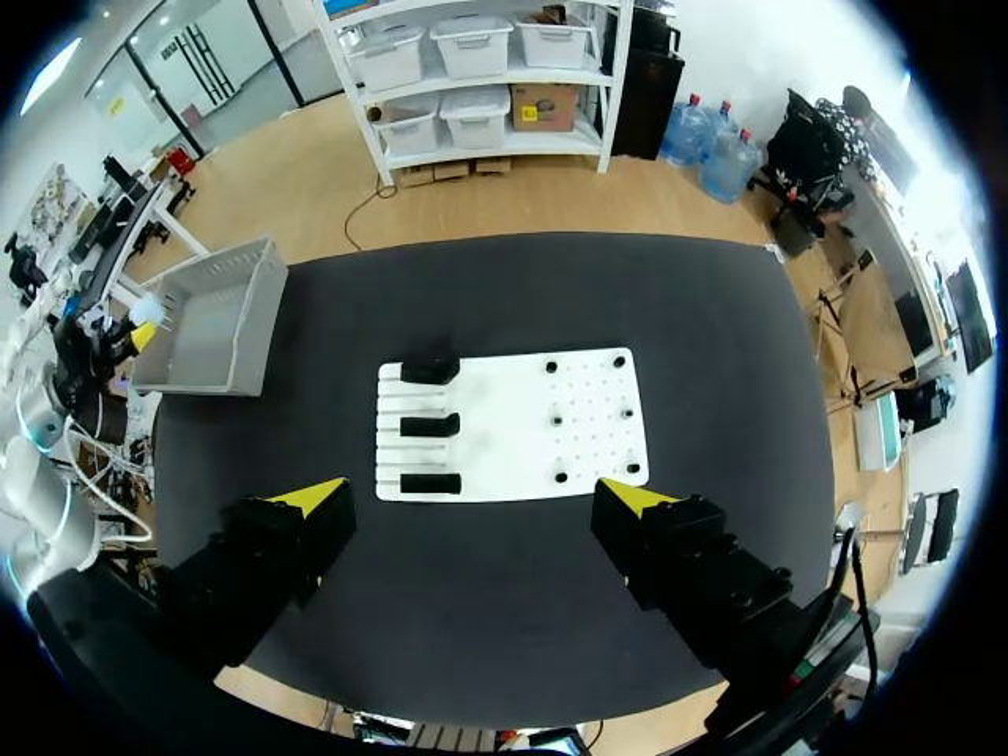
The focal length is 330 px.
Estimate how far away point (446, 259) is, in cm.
43.7
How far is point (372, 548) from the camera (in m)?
0.320
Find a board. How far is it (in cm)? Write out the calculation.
Position in the image: (597, 449)
Edges: (503, 356), (513, 501)
Size in the image = √((513 − 503)² + (501 − 356)²) = 145 px
Actual size ≈ 15.8 cm
Depth = focal length × actual size / size in the image = 330 × 15.8 / 145 = 36.0 cm
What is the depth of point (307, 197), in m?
1.629
